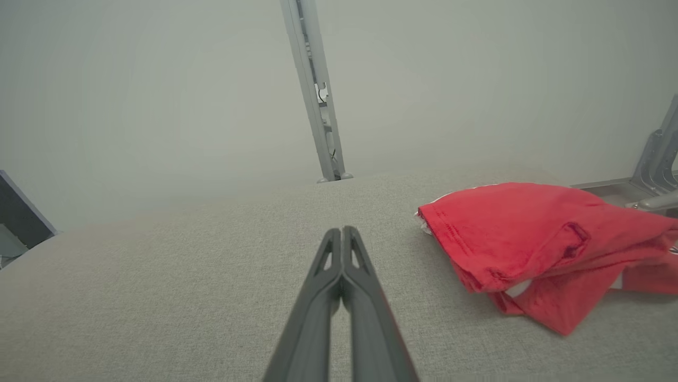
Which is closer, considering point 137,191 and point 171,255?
point 171,255

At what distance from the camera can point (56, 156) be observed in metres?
0.716

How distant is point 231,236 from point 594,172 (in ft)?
3.427

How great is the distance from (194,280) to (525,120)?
0.844 meters

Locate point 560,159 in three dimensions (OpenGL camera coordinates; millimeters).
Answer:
(670, 91, -758)

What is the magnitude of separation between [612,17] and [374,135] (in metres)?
0.617

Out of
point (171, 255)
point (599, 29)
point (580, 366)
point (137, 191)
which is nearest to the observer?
point (580, 366)

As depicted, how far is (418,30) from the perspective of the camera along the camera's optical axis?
59.7 centimetres

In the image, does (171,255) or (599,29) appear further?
(599,29)

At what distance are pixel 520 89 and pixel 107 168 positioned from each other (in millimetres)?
1169

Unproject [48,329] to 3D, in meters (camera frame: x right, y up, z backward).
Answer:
(-0.363, -0.175, -0.305)

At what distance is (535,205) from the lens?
0.232 meters

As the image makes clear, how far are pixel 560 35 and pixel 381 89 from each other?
436mm

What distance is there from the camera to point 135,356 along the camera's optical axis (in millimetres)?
250

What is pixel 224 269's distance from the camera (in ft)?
1.079

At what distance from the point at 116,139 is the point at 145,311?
2.075 feet

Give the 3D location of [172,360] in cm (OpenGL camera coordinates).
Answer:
(-15.4, -16.0, -23.9)

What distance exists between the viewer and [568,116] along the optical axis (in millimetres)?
684

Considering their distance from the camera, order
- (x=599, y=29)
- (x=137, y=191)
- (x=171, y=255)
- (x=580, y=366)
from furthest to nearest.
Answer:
1. (x=137, y=191)
2. (x=599, y=29)
3. (x=171, y=255)
4. (x=580, y=366)

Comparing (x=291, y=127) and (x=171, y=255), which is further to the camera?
(x=291, y=127)

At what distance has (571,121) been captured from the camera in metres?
0.692

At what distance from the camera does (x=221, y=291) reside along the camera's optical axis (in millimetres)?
298

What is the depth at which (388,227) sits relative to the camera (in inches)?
13.28
